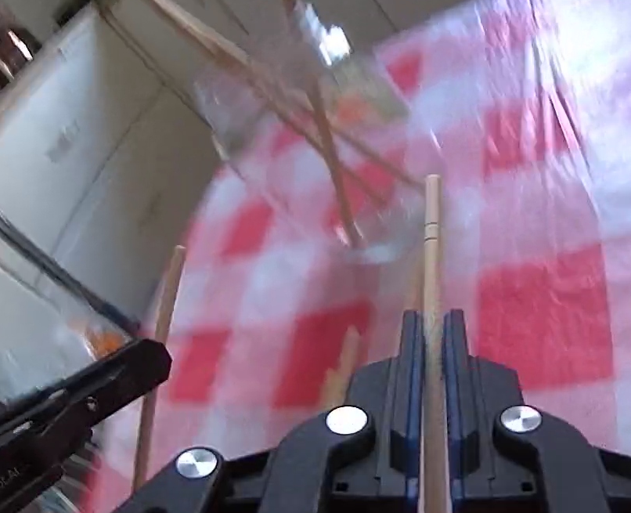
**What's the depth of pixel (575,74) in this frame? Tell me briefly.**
Pixel (575,74) has a depth from the camera of 215 millimetres.

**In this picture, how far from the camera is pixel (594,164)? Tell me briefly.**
The distance from the camera to pixel (594,164) is 178 millimetres.

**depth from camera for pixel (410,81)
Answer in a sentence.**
In this image, the depth of pixel (410,81) is roughly 331 millimetres.

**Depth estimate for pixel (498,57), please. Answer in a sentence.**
As far as I can tell, pixel (498,57) is 273 millimetres from the camera.

